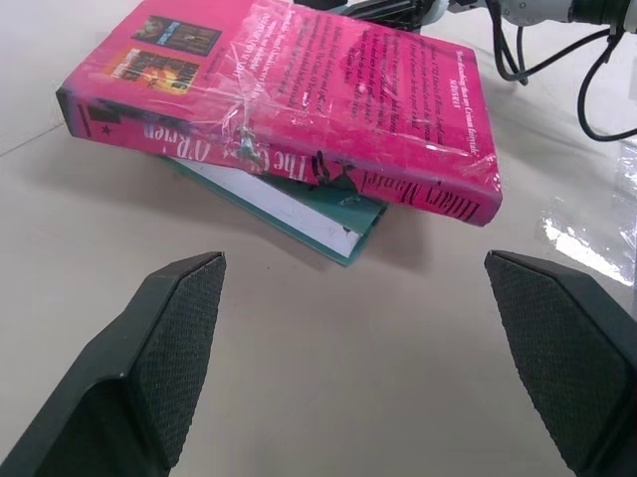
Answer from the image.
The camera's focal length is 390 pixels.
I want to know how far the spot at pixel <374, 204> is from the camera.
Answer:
The spot at pixel <374, 204> appears at a camera distance of 0.235 metres.
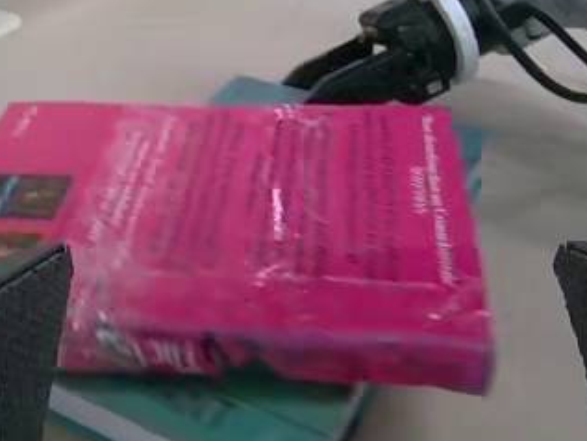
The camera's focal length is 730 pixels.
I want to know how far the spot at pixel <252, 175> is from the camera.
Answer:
The spot at pixel <252, 175> appears at a camera distance of 0.328 metres.
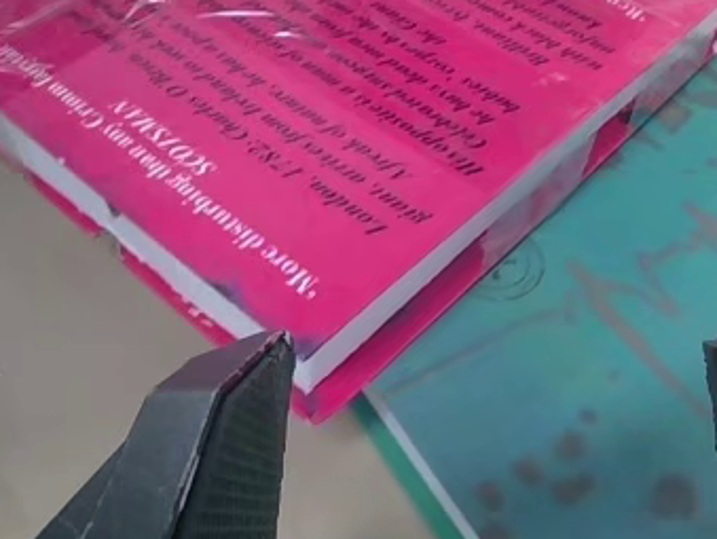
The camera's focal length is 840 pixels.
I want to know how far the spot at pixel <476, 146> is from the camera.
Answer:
The spot at pixel <476, 146> appears at a camera distance of 0.198 metres.
